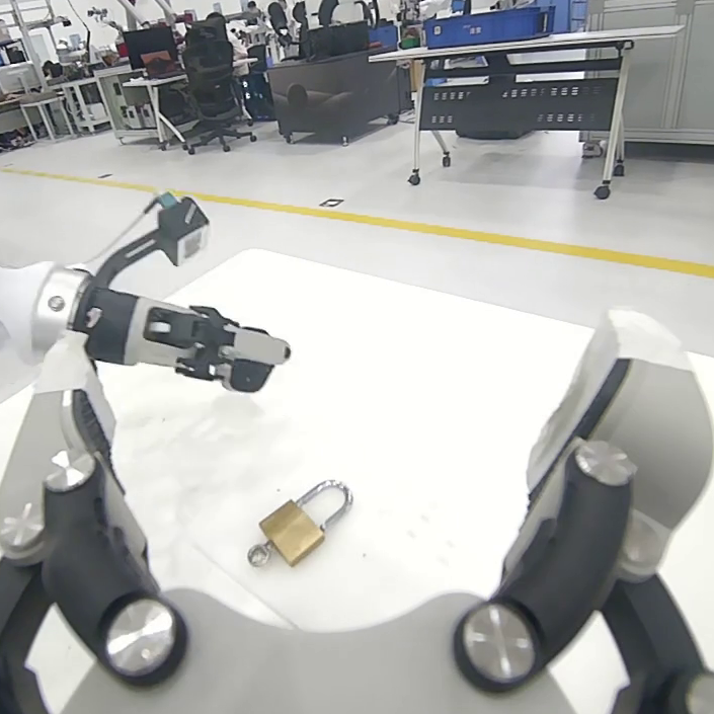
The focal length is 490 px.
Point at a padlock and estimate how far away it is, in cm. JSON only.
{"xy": [292, 533], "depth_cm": 37.8}
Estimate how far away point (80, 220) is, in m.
3.751
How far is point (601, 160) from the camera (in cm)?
290.6
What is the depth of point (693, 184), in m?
2.381
